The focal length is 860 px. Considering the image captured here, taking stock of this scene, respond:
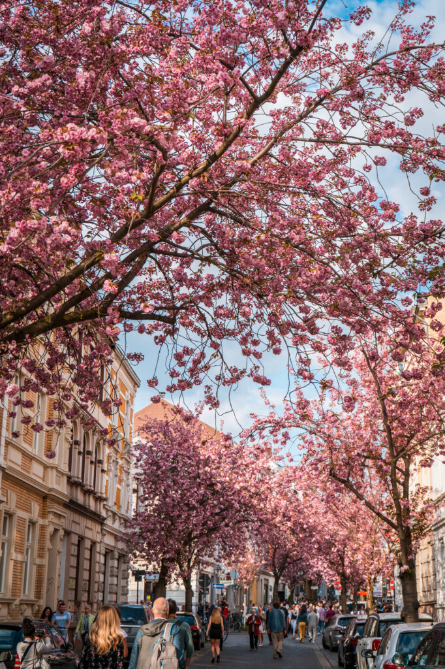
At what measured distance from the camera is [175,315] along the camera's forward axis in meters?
12.2

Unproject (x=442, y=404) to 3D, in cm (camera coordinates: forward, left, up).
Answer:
(1991, -510, -162)

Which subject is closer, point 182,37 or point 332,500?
point 182,37

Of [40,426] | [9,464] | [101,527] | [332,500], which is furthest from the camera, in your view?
[101,527]

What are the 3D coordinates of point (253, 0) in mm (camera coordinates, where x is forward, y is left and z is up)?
(9445, -342, 3674)

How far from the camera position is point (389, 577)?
49781 mm

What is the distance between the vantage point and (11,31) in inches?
409

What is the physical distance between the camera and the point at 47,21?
33.4 ft

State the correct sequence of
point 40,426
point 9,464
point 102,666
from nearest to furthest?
point 102,666 → point 40,426 → point 9,464

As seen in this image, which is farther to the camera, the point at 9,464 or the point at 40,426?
the point at 9,464

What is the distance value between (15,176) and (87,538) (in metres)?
27.9

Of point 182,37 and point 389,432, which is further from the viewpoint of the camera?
point 389,432

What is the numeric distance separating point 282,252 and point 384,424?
1381 cm

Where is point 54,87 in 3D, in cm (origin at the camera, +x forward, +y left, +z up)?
(1043, 205, 301)

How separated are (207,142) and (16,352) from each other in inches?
160

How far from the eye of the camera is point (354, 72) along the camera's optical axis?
34.4ft

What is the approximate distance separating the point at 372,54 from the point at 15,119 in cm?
455

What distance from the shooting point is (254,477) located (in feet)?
137

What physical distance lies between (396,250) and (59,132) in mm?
4790

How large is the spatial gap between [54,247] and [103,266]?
0.74 meters

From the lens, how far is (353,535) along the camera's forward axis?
152 feet

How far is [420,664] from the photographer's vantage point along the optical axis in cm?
852

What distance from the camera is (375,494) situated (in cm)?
3928
